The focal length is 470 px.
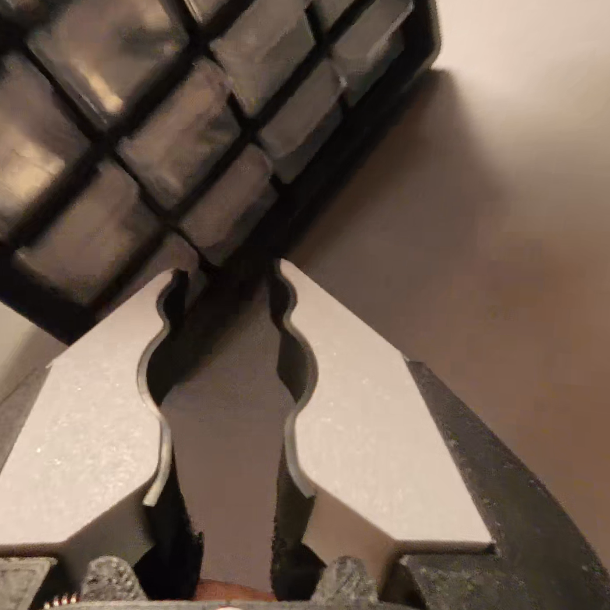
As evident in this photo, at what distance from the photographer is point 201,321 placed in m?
0.237

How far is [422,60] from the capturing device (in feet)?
0.944

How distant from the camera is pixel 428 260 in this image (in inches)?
9.19

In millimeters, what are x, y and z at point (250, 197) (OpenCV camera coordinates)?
(-30, -52, 232)

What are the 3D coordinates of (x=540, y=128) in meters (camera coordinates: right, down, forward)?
(0.109, -0.084, 0.254)

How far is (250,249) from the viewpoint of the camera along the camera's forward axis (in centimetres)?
25.3

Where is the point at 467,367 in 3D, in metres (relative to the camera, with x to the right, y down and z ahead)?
(0.061, 0.026, 0.199)

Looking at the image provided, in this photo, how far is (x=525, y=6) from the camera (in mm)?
308

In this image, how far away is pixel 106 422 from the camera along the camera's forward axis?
76 mm

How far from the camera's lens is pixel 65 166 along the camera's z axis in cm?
16.7

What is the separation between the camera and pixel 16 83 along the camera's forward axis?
14.5 centimetres

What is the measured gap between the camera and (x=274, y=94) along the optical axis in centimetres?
23.5
